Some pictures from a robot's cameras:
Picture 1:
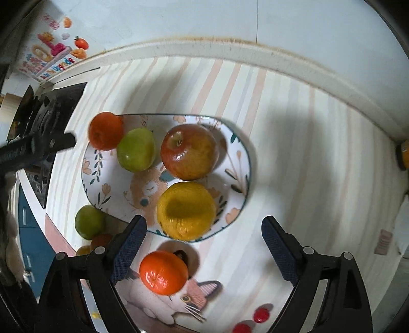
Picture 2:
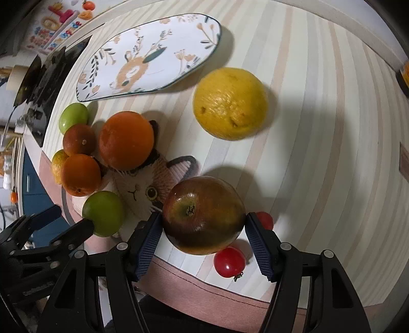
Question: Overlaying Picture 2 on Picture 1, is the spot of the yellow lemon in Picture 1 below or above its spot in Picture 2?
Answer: below

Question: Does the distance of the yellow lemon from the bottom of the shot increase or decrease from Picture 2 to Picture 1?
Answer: decrease

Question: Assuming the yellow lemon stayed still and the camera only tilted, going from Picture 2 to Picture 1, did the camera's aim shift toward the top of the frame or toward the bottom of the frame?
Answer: toward the top of the frame

